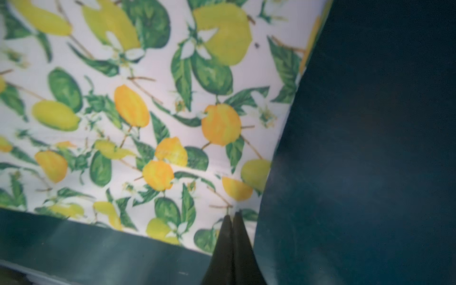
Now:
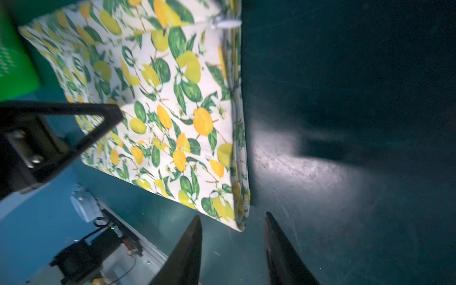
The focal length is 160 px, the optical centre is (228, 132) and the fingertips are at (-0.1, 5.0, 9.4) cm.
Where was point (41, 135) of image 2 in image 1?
out of view
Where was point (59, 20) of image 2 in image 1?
out of view
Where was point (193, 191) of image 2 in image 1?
[182, 220]
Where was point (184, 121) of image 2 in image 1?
[183, 120]
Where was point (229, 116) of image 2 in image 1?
[279, 125]
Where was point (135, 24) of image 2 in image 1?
out of view
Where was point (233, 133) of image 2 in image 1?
[276, 148]
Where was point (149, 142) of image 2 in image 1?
[85, 146]
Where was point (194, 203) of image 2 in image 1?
[180, 238]
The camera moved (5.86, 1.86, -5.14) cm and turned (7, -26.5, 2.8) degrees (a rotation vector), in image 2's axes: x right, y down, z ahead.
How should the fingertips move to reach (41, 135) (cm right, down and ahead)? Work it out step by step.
In image 1: out of view, so can't triangulate
Estimated depth ~ 12.9 cm
Right of the camera = (x - centre x) * depth / focal length = (41 - 228) * 12.9 / 160 = -15.1 cm
Down from the camera = (y - centre y) * depth / focal length = (135 - 132) * 12.9 / 160 = 0.2 cm
From the fingertips = (right, down, depth) - fingertips = (-15.1, 0.2, 12.9) - (-0.1, 5.0, 9.4) = (-15.0, -4.8, 3.5) cm
Between the fingers? no
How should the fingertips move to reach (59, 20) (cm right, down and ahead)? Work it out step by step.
In image 1: out of view, so can't triangulate
Estimated depth ~ 17.6 cm
Right of the camera ~ -18.8 cm
Down from the camera ~ -11.6 cm
From the fingertips = (right, down, depth) - fingertips = (-18.8, -11.6, 17.6) - (-0.1, 5.0, 9.4) = (-18.7, -16.6, 8.2) cm
Between the fingers? no
